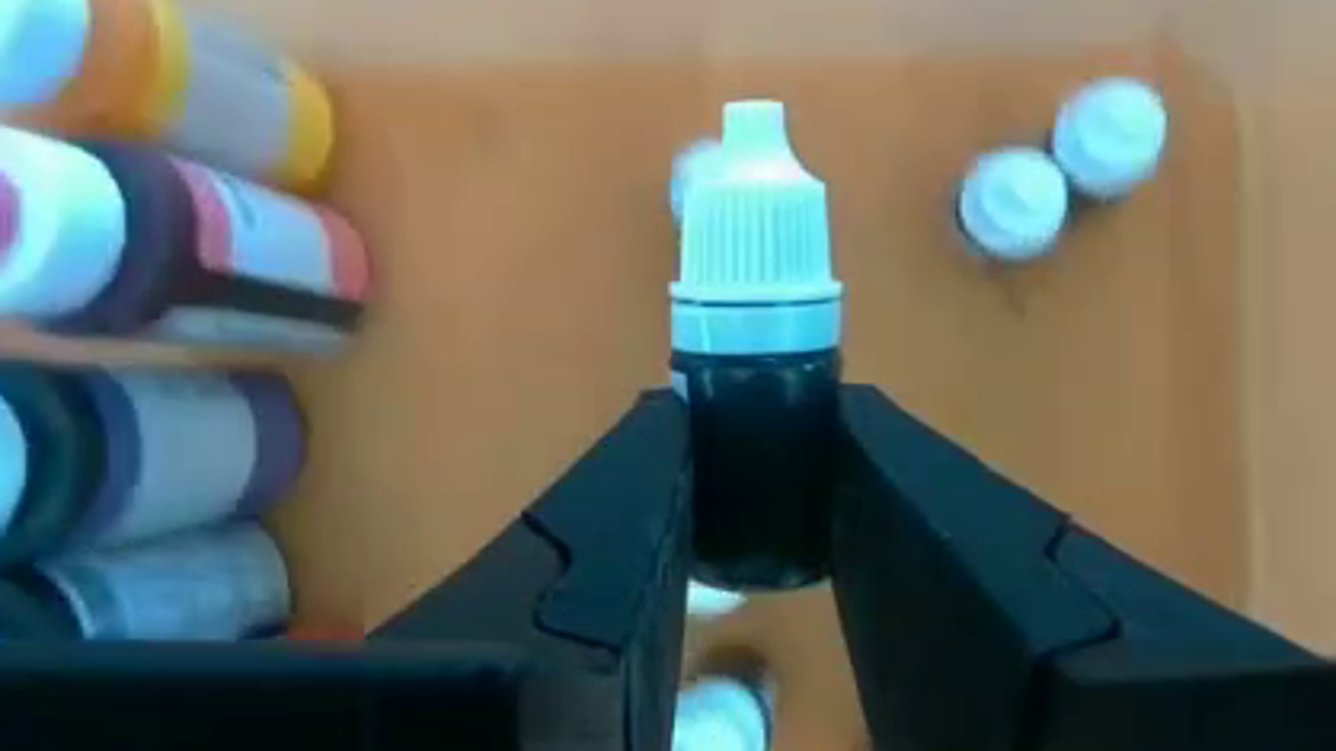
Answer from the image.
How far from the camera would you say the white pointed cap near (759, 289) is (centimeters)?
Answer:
It's about 10.3 cm away.
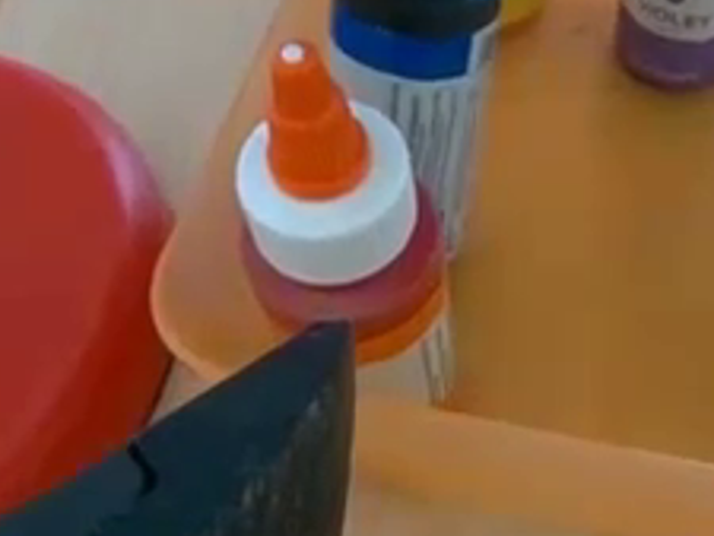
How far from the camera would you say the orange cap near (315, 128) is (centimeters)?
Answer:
It's about 14.6 cm away.
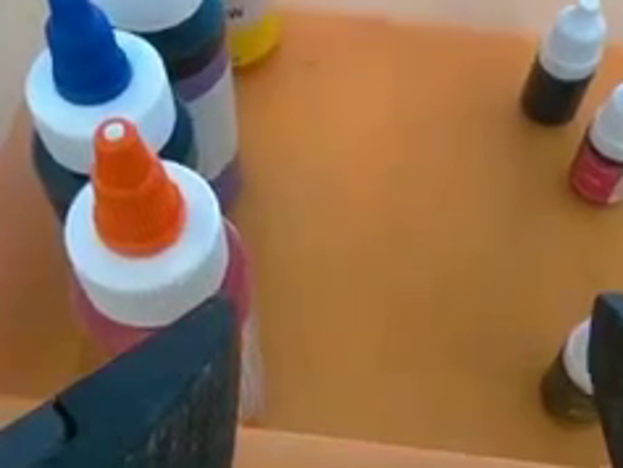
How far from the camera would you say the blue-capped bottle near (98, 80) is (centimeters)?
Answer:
It's about 15.7 cm away.
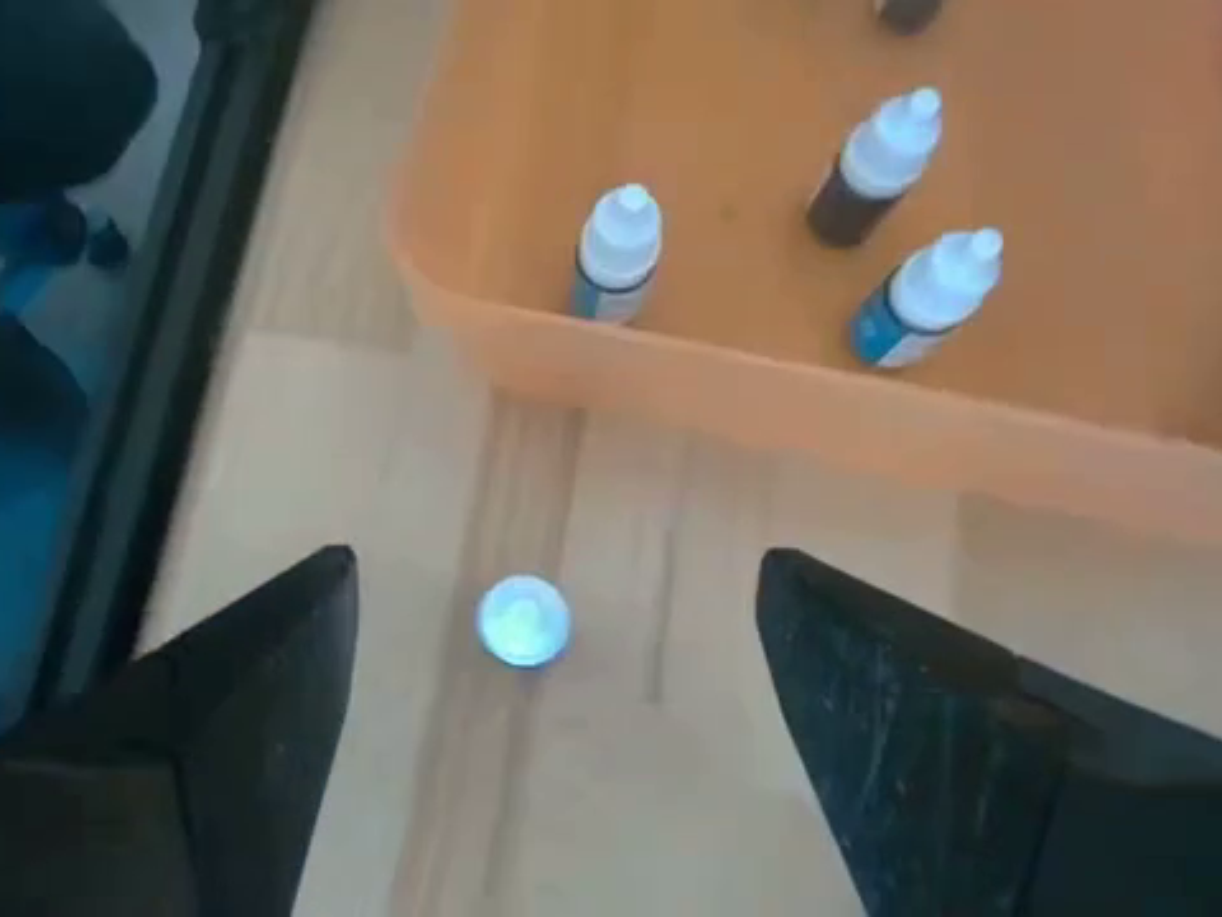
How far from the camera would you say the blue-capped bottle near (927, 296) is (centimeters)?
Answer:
It's about 17.6 cm away.
